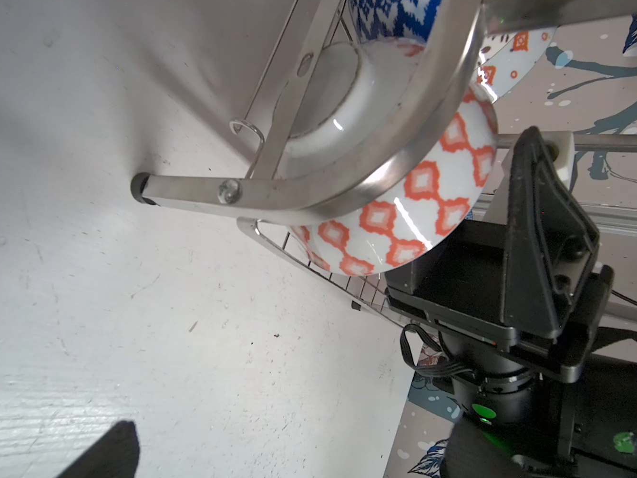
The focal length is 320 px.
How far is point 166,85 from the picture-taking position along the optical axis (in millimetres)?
174

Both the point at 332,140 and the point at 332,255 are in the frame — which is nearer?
the point at 332,140

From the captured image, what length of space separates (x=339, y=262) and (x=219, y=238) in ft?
0.35

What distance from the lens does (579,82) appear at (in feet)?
1.71

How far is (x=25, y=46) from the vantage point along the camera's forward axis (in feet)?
0.41

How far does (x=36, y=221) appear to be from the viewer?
0.14m

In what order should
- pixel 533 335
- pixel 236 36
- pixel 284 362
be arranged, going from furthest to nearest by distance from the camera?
1. pixel 284 362
2. pixel 236 36
3. pixel 533 335

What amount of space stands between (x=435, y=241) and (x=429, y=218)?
12 millimetres

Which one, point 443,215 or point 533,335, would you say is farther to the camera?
point 533,335

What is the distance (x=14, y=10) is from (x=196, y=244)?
5.13 inches

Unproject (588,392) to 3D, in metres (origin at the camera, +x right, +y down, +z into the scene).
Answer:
(0.157, 0.085, 0.201)

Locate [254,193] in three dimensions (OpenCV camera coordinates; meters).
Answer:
(-0.023, -0.015, 0.116)

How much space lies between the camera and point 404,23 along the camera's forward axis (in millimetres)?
175

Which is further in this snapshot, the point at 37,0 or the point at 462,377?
the point at 462,377

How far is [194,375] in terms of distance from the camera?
226 mm

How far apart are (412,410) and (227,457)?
0.65 meters

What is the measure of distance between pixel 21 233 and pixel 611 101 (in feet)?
2.37

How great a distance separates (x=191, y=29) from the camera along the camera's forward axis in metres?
0.18

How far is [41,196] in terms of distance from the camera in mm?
135

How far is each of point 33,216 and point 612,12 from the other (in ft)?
0.69

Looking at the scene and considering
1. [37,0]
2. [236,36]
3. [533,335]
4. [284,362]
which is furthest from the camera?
[284,362]

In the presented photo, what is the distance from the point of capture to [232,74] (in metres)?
0.21

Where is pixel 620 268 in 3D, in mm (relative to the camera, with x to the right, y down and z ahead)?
(626, 60, 730)
